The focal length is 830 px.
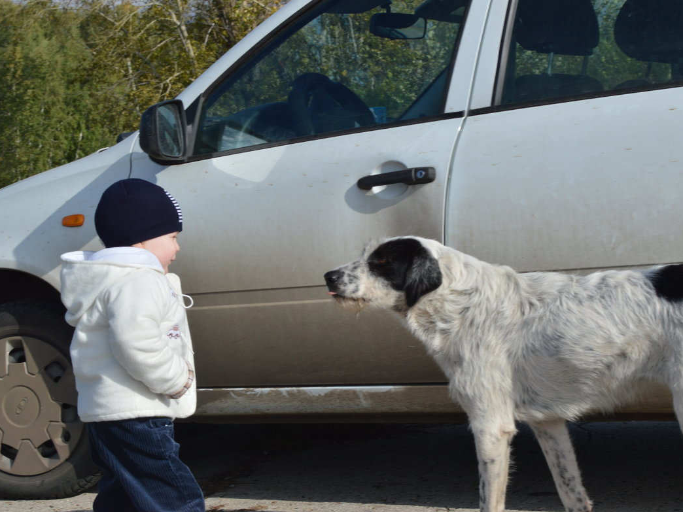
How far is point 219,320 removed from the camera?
11.9 ft

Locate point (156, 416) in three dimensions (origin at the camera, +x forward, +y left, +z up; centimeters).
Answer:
(265, 59, -51)

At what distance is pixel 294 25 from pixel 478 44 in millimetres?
877

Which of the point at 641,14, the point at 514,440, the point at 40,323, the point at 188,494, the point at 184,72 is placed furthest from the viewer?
the point at 184,72

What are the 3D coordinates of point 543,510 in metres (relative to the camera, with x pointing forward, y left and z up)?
(3.52, -0.86, -1.08)

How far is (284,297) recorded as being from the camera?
3.49 metres

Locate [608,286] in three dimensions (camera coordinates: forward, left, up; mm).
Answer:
(2787, -894, -101)

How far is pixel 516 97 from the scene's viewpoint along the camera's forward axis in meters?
3.29

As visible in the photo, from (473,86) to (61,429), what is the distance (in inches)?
94.4

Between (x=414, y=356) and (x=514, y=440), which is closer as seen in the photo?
(x=414, y=356)

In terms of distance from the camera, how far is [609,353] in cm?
275

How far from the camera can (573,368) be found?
2.82 meters

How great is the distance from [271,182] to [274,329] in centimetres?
62

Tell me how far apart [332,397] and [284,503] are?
0.67m

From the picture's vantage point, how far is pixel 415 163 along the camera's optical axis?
3.26 metres

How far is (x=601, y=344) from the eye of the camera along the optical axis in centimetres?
275

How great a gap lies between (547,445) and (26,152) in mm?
12524

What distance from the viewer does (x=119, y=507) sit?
9.35ft

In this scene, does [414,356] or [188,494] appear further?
[414,356]

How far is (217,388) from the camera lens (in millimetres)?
3756

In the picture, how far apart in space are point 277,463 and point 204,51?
9.02m

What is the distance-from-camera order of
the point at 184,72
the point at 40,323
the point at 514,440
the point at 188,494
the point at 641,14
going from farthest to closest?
the point at 184,72 > the point at 514,440 > the point at 40,323 > the point at 641,14 > the point at 188,494

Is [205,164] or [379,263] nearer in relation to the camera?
[379,263]
